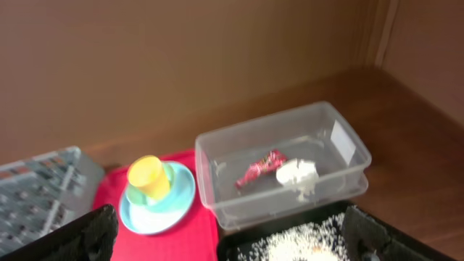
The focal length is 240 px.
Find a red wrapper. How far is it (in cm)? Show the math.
Pixel: (274, 159)
Opposite edges: (235, 185), (282, 154)
Size in pixels = sqrt((282 - 235)^2 + (185 - 154)^2) = 56 px
Physical size ≈ 13.3 cm
Depth = focal length * physical size / size in pixels = 240 * 13.3 / 56 = 57.0 cm
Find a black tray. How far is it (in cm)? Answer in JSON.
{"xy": [241, 240], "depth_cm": 44.8}
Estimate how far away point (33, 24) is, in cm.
50.9
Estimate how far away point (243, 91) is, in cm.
73.2
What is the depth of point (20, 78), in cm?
58.3
